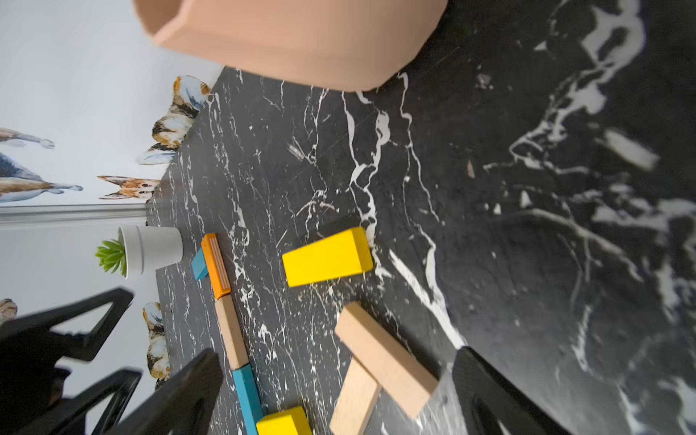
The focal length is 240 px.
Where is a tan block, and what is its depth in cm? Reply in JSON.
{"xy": [392, 366], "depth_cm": 16.1}
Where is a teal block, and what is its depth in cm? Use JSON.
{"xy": [243, 375], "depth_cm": 31.6}
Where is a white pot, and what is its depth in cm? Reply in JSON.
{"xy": [153, 245], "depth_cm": 44.7}
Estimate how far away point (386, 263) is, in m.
0.175
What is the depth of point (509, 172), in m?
0.123
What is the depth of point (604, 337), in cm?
10.5
